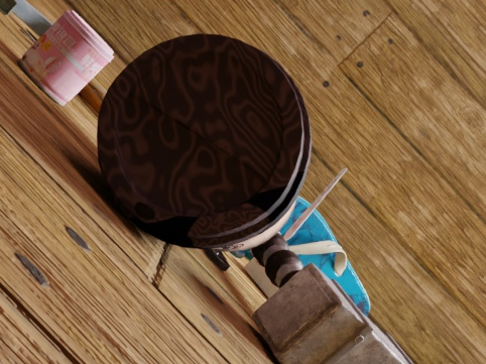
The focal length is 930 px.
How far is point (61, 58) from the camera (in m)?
0.912
